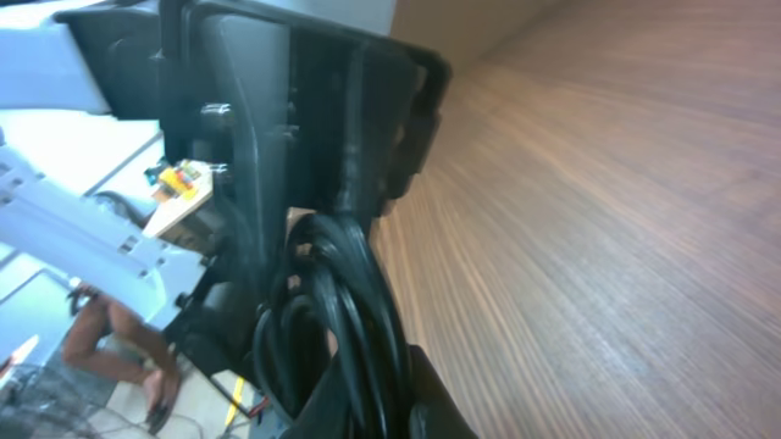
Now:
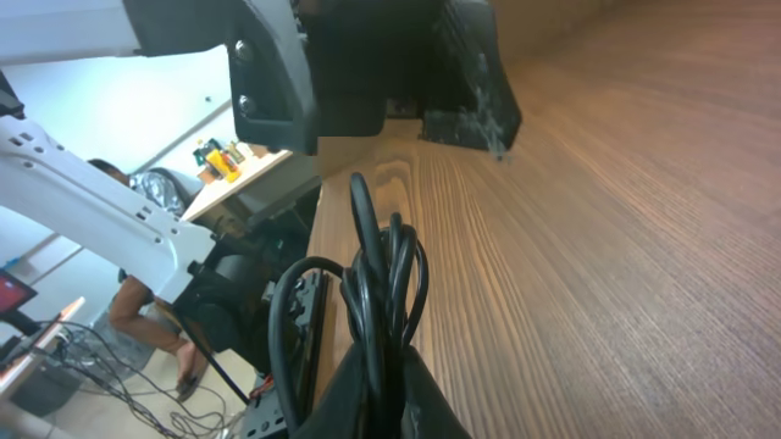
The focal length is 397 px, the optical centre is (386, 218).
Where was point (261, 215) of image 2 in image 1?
[222, 232]
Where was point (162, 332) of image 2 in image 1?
[125, 363]
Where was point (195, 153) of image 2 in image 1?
[147, 172]
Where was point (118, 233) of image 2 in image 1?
[107, 266]
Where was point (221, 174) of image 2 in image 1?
[177, 193]
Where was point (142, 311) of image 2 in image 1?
[100, 344]
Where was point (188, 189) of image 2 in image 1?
[141, 211]
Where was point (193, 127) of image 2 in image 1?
[141, 146]
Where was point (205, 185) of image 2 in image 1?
[160, 205]
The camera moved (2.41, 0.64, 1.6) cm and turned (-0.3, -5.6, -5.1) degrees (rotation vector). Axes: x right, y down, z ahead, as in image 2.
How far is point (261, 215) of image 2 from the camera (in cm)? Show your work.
In image 1: (222, 232)
Lens distortion: small
With the camera's turn undone = (222, 232) rotated by (0.3, 5.6, 5.1) degrees = (265, 217)
Parallax in x = 265 - 261 = 4 px, too small to triangulate
Depth by eye ≈ 261.2 cm
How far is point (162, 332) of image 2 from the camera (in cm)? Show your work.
In image 1: (125, 363)
Lens distortion: small
With the camera's turn undone = (125, 363) rotated by (0.3, 5.6, 5.1) degrees = (167, 332)
Parallax in x = 167 - 162 = 5 px, too small to triangulate
Depth by eye ≈ 258.1 cm
